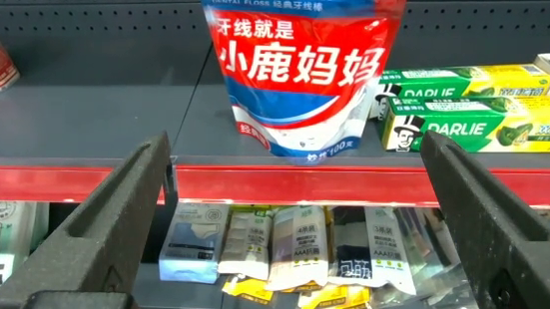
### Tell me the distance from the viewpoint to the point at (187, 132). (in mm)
360 millimetres

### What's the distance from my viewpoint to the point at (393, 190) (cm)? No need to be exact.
32 centimetres

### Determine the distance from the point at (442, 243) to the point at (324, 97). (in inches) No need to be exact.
23 inches

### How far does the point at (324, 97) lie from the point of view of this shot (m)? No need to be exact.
0.27 metres

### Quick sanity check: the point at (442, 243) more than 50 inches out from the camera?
No

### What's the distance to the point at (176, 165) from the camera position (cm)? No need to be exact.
32 centimetres

